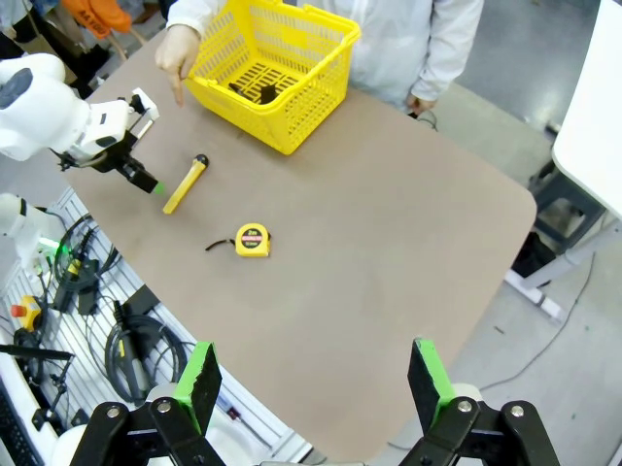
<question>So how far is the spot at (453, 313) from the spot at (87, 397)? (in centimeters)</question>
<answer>87.7 centimeters</answer>
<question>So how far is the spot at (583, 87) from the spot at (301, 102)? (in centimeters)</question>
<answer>76.9 centimeters</answer>
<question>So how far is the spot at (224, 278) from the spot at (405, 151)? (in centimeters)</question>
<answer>41.5 centimeters</answer>
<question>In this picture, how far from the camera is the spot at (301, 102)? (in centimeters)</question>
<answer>56.5 centimeters</answer>
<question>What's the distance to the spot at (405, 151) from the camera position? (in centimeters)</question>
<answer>65.0 centimeters</answer>
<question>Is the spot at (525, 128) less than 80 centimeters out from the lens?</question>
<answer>nope</answer>
